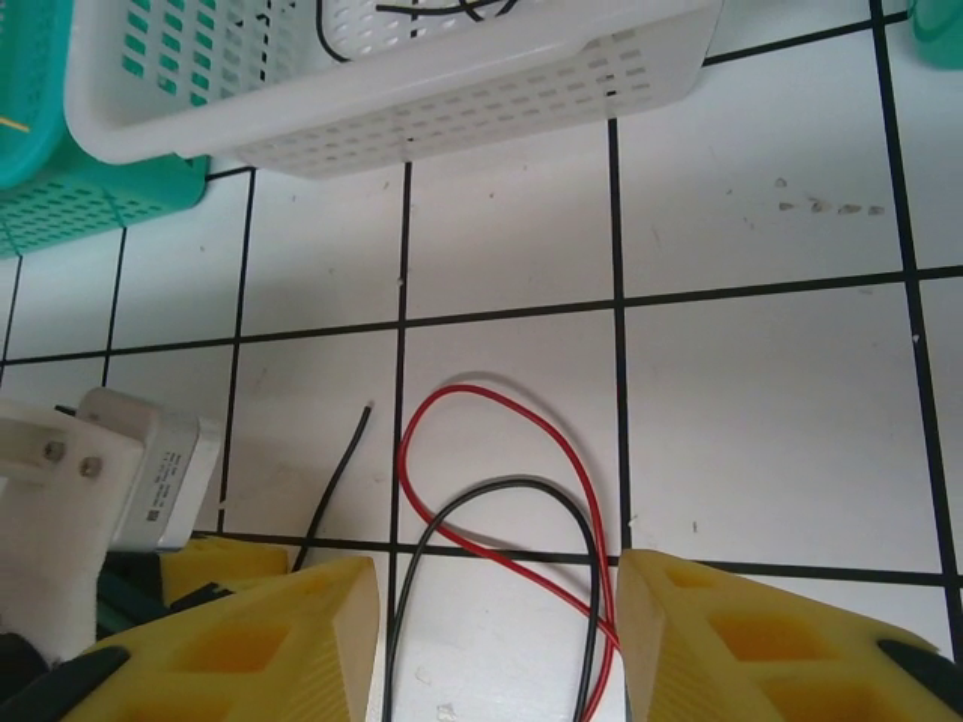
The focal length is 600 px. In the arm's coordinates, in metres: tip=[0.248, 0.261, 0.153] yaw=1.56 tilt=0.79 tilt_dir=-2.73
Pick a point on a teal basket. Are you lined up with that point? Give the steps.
Teal basket: pixel (62, 196)
Spot straight below the gripper: (641, 543)
Offset right in the image ≈ -0.254 m
Offset up in the image ≈ 0.166 m
Image right, in the arm's axes = (cos(yaw), sin(yaw)) = (cos(1.56), sin(1.56)) = (0.011, 1.000)
Image up, in the arm's axes = (-sin(yaw), cos(yaw)) = (-1.000, 0.011)
Move = offset right × image right + offset up × image up = -0.254 × (0.011, 1.000) + 0.166 × (-1.000, 0.011) = (-0.169, -0.252) m
Target = tip + move = (0.248, 0.261) + (-0.169, -0.252) = (0.079, 0.009) m
Length of the move = √((-0.169)² + (-0.252)²) = 0.303 m
Lined up (within 0.02 m)? 0.303 ≥ 0.02, so no
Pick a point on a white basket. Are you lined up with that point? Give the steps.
White basket: pixel (188, 78)
Spot straight below the gripper: (641, 543)
Offset right in the image ≈ -0.169 m
Offset up in the image ≈ 0.201 m
Image right, in the arm's axes = (cos(yaw), sin(yaw)) = (cos(1.56), sin(1.56)) = (0.011, 1.000)
Image up, in the arm's axes = (-sin(yaw), cos(yaw)) = (-1.000, 0.011)
Move = offset right × image right + offset up × image up = -0.169 × (0.011, 1.000) + 0.201 × (-1.000, 0.011) = (-0.203, -0.167) m
Target = tip + move = (0.248, 0.261) + (-0.203, -0.167) = (0.045, 0.094) m
Length of the move = √((-0.203)² + (-0.167)²) = 0.263 m
Lined up (within 0.02 m)? 0.263 ≥ 0.02, so no
